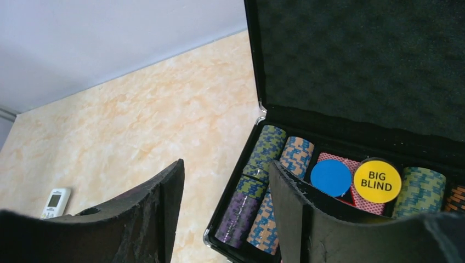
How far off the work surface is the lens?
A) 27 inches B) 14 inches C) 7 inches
B
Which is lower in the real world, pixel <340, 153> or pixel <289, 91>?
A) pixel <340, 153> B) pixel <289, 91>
A
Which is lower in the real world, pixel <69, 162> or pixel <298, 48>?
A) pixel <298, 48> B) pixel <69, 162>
B
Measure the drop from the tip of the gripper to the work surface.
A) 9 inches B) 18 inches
A
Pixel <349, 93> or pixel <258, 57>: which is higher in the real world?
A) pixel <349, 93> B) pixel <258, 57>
B
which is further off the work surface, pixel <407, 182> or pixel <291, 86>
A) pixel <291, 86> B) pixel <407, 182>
A
